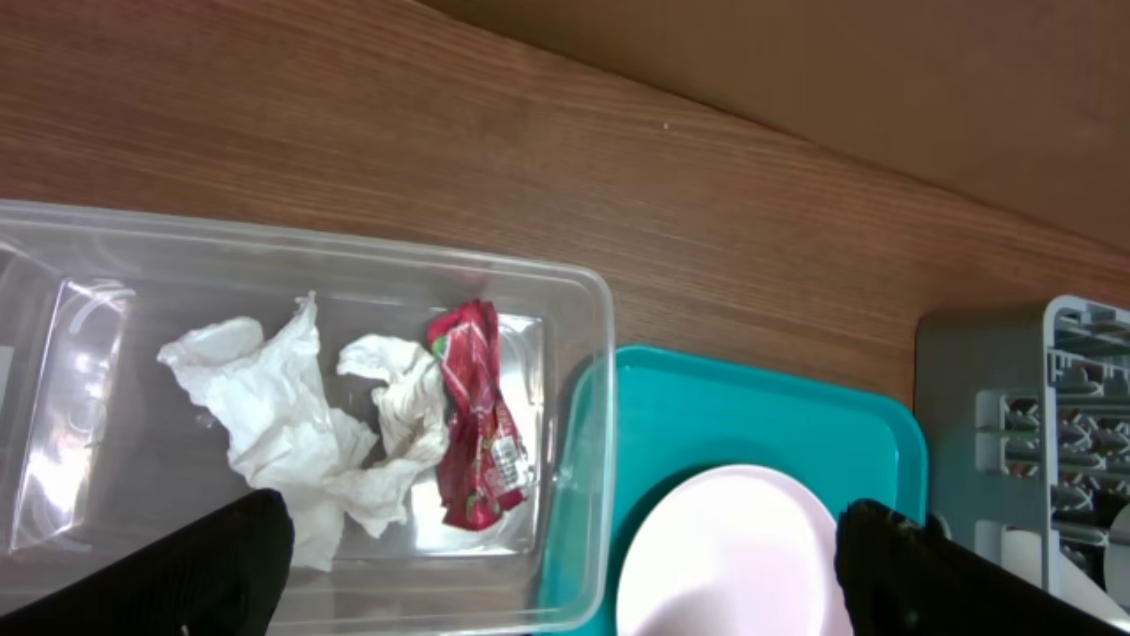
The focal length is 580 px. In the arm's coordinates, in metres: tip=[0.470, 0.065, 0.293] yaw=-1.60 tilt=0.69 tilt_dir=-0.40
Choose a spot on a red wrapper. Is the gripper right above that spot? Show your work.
Red wrapper: pixel (481, 474)
Going straight down, the gripper lands at: (442, 449)
Gap right in the picture ~ 0.023 m
Gap up in the picture ~ -0.015 m
Picture right, in the arm's axes = (cos(yaw), sin(yaw)) = (cos(-1.60), sin(-1.60)) = (-0.029, -1.000)
Picture up, in the arm's axes = (-sin(yaw), cos(yaw)) = (1.000, -0.029)
Move = gap right * picture right + gap up * picture up = 0.023 * (-0.029, -1.000) + (-0.015) * (1.000, -0.029) = (-0.016, -0.023) m
Target = tip + move = (0.470, 0.065) + (-0.016, -0.023) = (0.454, 0.042) m
Distance to move = sqrt((-0.016)**2 + (-0.023)**2) = 0.028 m
Lined up (within 0.02 m)? 0.028 >= 0.02, so no
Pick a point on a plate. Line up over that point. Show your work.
Plate: pixel (731, 553)
Going straight down, the gripper lands at: (442, 449)
Gap right in the picture ~ 0.212 m
Gap up in the picture ~ -0.078 m
Picture right, in the arm's axes = (cos(yaw), sin(yaw)) = (cos(-1.60), sin(-1.60)) = (-0.029, -1.000)
Picture up, in the arm's axes = (-sin(yaw), cos(yaw)) = (1.000, -0.029)
Move = gap right * picture right + gap up * picture up = 0.212 * (-0.029, -1.000) + (-0.078) * (1.000, -0.029) = (-0.084, -0.210) m
Target = tip + move = (0.470, 0.065) + (-0.084, -0.210) = (0.386, -0.145) m
Distance to move = sqrt((-0.084)**2 + (-0.210)**2) = 0.226 m
Lined up before moving (within 0.02 m)? 0.226 >= 0.02, so no
